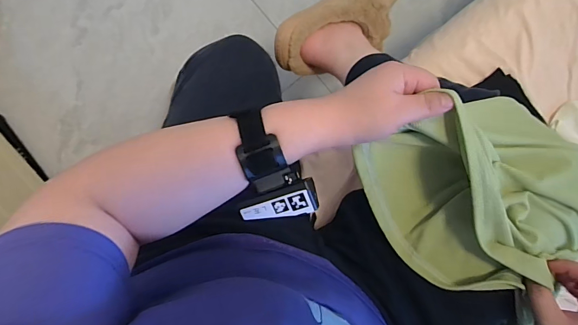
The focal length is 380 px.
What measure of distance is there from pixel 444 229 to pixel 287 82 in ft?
2.185

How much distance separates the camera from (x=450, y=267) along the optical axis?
0.416 meters

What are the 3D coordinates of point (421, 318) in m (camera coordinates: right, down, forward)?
(0.147, 0.171, 0.415)

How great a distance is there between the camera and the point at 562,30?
592 millimetres

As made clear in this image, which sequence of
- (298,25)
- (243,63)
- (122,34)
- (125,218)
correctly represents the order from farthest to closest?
(122,34) > (298,25) > (243,63) > (125,218)

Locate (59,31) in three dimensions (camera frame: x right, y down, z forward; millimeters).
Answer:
(-591, -341, 1018)

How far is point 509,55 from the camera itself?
59.8 centimetres

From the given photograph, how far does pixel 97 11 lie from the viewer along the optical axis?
102.3 centimetres

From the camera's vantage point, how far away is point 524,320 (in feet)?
1.396

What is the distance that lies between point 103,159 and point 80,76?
0.850m

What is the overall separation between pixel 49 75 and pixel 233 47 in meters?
0.691

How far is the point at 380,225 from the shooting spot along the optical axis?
1.414 ft

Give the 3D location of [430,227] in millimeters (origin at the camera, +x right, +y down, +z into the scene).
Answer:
(162, 74, 423)

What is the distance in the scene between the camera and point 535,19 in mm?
593

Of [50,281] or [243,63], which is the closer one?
[50,281]

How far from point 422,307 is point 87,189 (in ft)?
1.142

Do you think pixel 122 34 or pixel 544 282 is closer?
pixel 544 282

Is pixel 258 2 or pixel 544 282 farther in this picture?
pixel 258 2

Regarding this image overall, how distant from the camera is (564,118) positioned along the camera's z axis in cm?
57.8

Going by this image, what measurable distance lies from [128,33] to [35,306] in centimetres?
96.2

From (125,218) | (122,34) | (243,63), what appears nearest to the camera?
(125,218)

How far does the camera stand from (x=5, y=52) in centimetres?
102.2

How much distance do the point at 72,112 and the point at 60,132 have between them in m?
0.057
